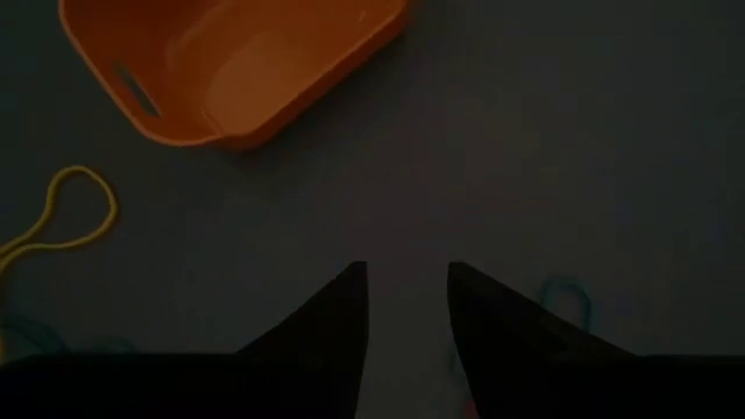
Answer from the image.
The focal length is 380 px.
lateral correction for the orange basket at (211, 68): left
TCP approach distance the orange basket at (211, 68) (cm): 14
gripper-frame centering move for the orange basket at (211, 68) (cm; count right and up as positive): -11, 6
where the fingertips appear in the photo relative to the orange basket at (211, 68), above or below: below
